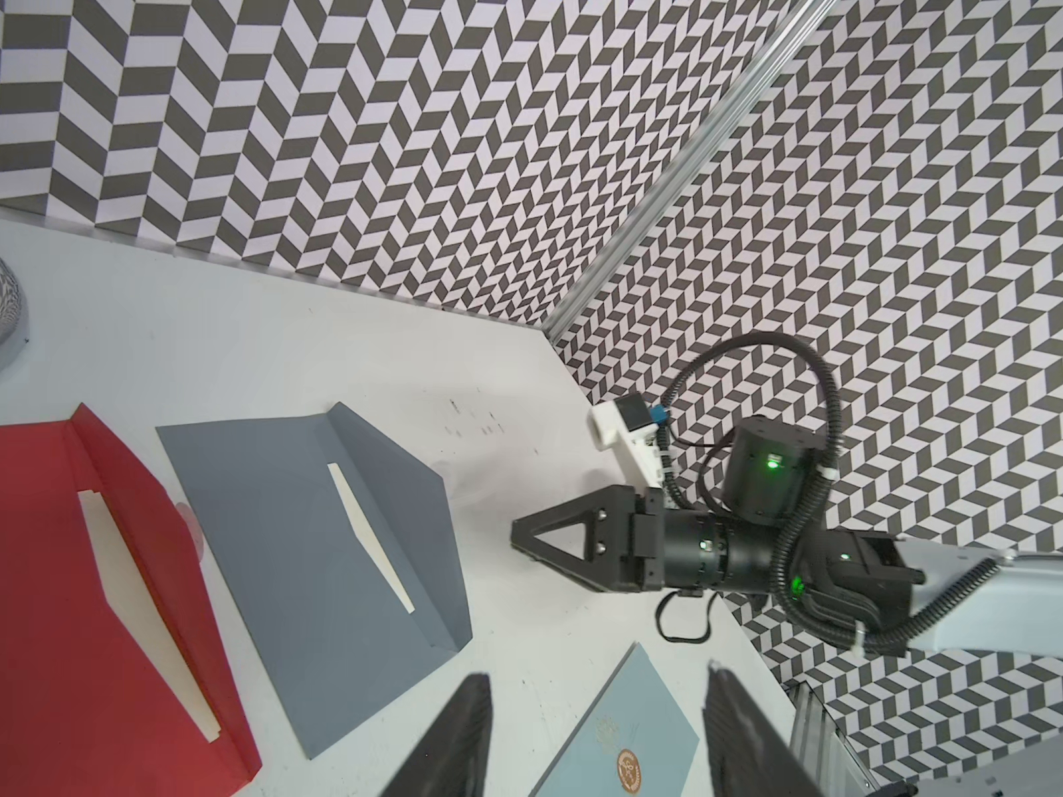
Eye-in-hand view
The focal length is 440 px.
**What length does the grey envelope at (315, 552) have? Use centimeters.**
around 22.5 cm

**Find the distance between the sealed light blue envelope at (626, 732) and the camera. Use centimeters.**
Its depth is about 40.9 cm.

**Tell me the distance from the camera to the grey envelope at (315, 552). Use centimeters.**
Somewhere near 32.1 cm.

